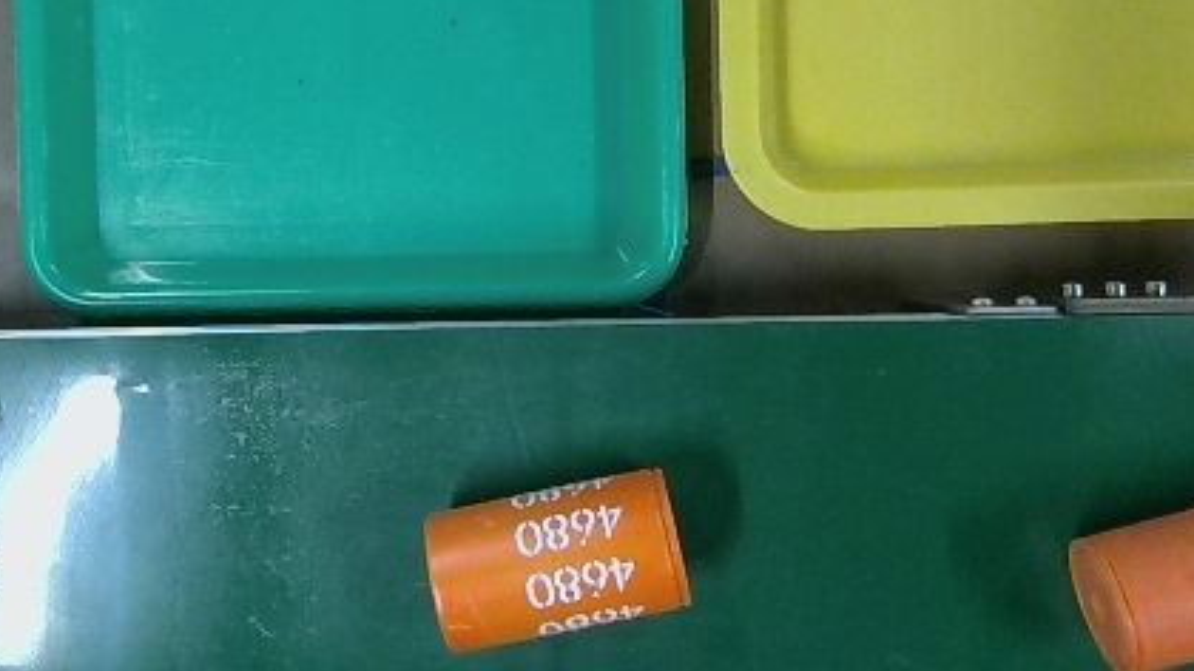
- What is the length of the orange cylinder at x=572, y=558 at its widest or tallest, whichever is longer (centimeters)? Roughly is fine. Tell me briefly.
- My estimate is 8 centimetres.
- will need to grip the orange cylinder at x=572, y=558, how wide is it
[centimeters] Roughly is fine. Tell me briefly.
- Approximately 5 centimetres.
